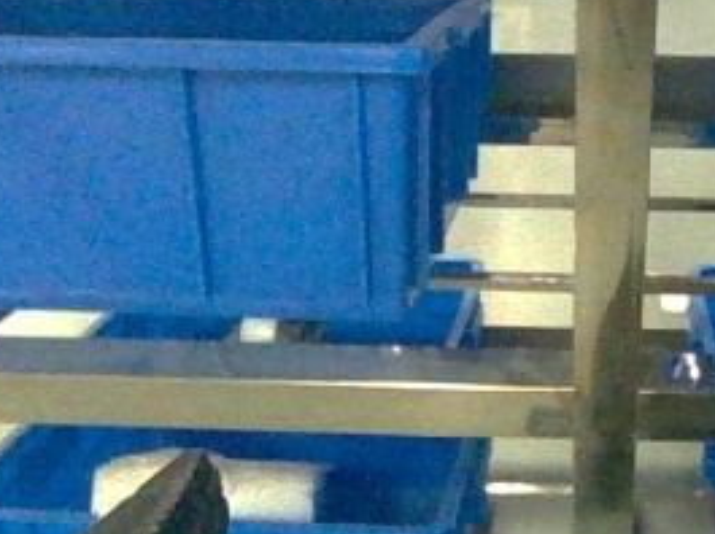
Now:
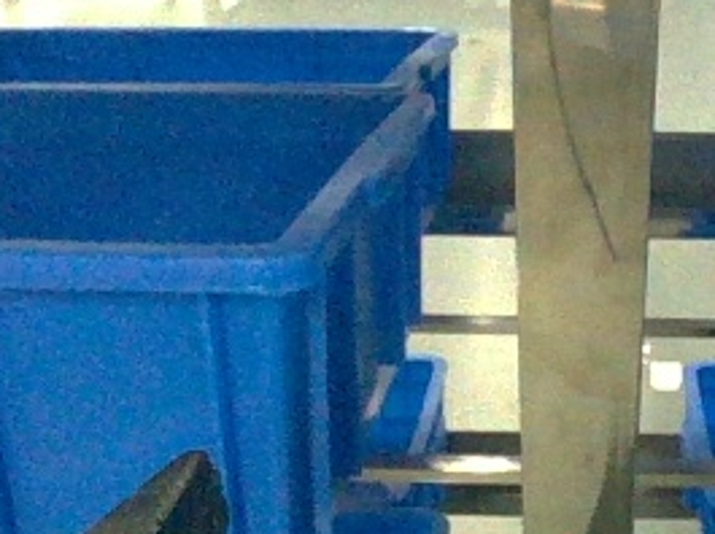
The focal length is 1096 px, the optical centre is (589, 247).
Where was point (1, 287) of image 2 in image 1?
[212, 69]
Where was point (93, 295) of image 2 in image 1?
[276, 75]
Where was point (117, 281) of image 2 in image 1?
[296, 62]
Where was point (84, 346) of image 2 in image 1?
[268, 113]
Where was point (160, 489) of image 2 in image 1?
on the gripper
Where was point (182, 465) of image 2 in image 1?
on the gripper
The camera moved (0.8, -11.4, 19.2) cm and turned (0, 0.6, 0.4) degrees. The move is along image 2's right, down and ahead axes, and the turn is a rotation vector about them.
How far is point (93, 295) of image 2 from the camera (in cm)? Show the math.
Match in image 1: (276, 75)
Lens distortion: small
Without the rotation = (276, 75) rotated by (0, -0.6, -0.4) degrees = (262, 77)
Disparity in y = 77 - 295 = -218 px
Pixels from centre = 77 - 247 = -170 px
Depth = (focal length · move down - pixels from centre · move ahead) / disparity = (1096 · (-11.4) - (-170) · 19.2) / (-218) = (-12494.4 - (-3264)) / (-218) = -9230.4 / (-218) = 42.3 cm
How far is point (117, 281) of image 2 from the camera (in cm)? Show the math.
Match in image 1: (296, 62)
Lens distortion: small
Without the rotation = (296, 62) rotated by (0, -0.6, -0.4) degrees = (282, 64)
Disparity in y = 64 - 281 = -217 px
Pixels from centre = 64 - 247 = -183 px
Depth = (focal length · move down - pixels from centre · move ahead) / disparity = (1096 · (-11.4) - (-183) · 19.2) / (-217) = (-12494.4 - (-3513.6)) / (-217) = -8980.8 / (-217) = 41.4 cm
